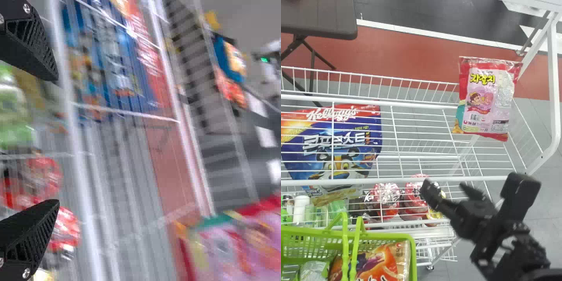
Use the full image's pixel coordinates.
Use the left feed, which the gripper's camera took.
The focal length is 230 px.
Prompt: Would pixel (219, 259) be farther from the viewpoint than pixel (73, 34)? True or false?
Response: False.

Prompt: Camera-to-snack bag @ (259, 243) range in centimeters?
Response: Roughly 29.5 centimeters.

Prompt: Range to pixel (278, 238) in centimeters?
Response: Roughly 29.3 centimeters.

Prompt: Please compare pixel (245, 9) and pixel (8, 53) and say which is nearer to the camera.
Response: Pixel (8, 53).

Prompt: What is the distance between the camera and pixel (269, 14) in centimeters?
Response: Roughly 159.6 centimeters.

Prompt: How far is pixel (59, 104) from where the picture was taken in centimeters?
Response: Roughly 45.5 centimeters.

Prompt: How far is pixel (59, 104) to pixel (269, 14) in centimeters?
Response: Roughly 178.1 centimeters.

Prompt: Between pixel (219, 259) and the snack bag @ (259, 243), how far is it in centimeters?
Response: Roughly 5.7 centimeters.

